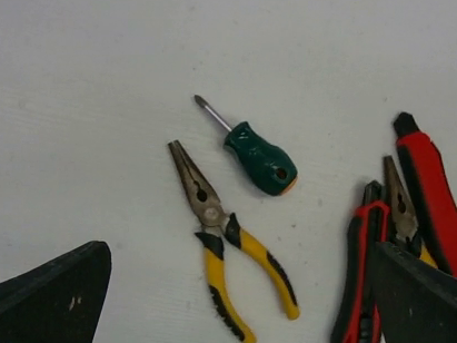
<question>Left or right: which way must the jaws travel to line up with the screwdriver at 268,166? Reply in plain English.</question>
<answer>Right, that's it.</answer>
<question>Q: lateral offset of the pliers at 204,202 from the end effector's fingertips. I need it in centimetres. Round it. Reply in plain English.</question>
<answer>3 cm left, more or less.</answer>
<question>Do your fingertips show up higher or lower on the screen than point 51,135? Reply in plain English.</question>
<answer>In the picture, the fingertips appear lower than point 51,135.</answer>
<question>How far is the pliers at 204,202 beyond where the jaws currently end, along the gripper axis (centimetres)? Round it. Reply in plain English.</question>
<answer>12 cm or so.</answer>
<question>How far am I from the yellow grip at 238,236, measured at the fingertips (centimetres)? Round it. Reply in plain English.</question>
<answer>Something like 17 cm.</answer>
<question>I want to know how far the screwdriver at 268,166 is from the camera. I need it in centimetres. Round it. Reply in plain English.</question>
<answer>Maybe 31 cm.</answer>
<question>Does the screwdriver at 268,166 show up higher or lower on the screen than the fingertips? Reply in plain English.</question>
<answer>The screwdriver at 268,166 is higher in the picture.</answer>
